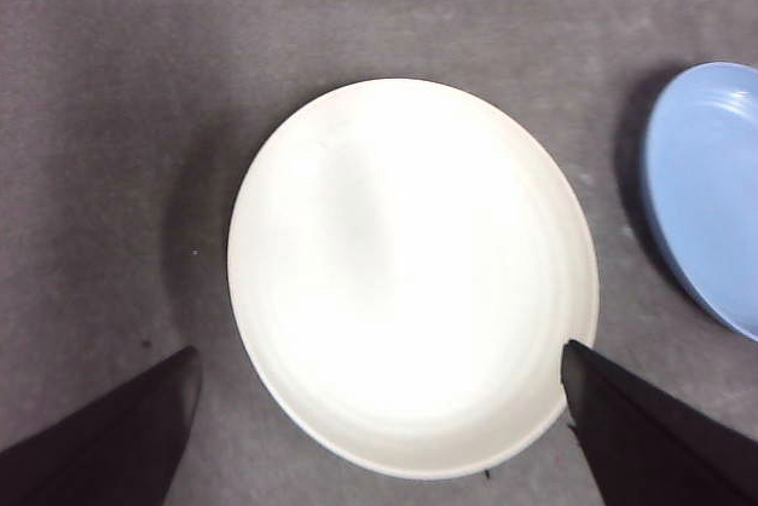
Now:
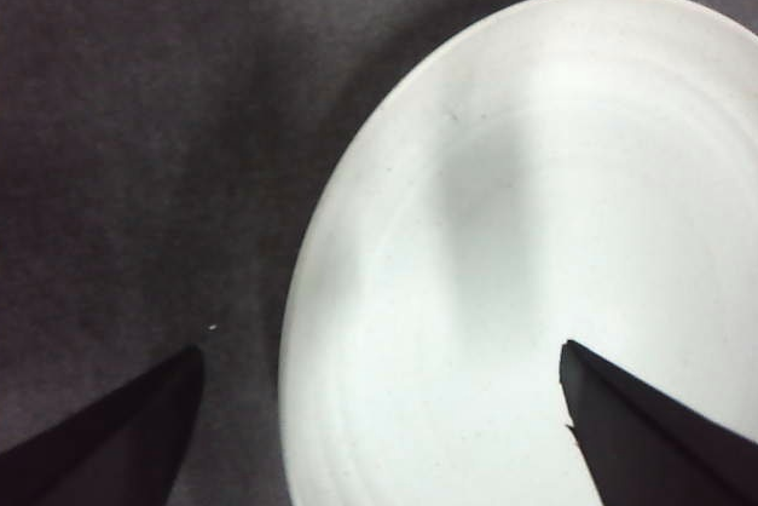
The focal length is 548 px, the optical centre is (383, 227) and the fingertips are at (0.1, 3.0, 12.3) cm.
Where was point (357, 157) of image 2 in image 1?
[266, 157]
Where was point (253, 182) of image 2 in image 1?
[217, 178]
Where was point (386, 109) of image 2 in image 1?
[280, 133]
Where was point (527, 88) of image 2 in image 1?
[363, 130]
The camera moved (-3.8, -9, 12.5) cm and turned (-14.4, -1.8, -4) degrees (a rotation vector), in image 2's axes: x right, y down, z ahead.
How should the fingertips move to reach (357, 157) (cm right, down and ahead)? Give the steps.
Same point in image 1: (266, 157)
Lens distortion: small
Corrected for the turn = (266, 157) rotated by (14.4, 1.8, 4) degrees = (287, 2)
Parallax in y = 2 - 157 = -155 px
Pixels from centre = 2 - 227 = -225 px
Depth = (focal length · move down - pixels from centre · move ahead) / parallax = (548 · (-9) - (-225) · 12.5) / (-155) = (-4932 - (-2812.5)) / (-155) = -2119.5 / (-155) = 13.7 cm
Right of the camera = (x - centre x) · depth / focal length = (357 - 383) · 13.7 / 548 = -0.7 cm
Down from the camera = (y - centre y) · depth / focal length = (157 - 227) · 13.7 / 548 = -1.8 cm
From the fingertips = (right, down, depth) - fingertips = (-0.7, -1.8, 13.7) - (0.1, 3.0, 12.3) = (-0.8, -4.8, 1.4) cm
Between the fingers? no
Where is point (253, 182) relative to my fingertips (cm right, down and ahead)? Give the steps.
Same point in image 1: (217, 178)
Lens distortion: small
Corrected for the turn = (217, 178) rotated by (14.4, 1.8, 4) degrees = (235, 22)
Parallax in y = 22 - 182 = -160 px
Pixels from centre = 22 - 227 = -205 px
Depth = (focal length · move down - pixels from centre · move ahead) / parallax = (548 · (-9) - (-205) · 12.5) / (-160) = (-4932 - (-2562.5)) / (-160) = -2369.5 / (-160) = 14.8 cm
Right of the camera = (x - centre x) · depth / focal length = (253 - 383) · 14.8 / 548 = -3.5 cm
Down from the camera = (y - centre y) · depth / focal length = (182 - 227) · 14.8 / 548 = -1.2 cm
From the fingertips = (right, down, depth) - fingertips = (-3.5, -1.2, 14.8) - (0.1, 3.0, 12.3) = (-3.6, -4.2, 2.5) cm
Between the fingers? no
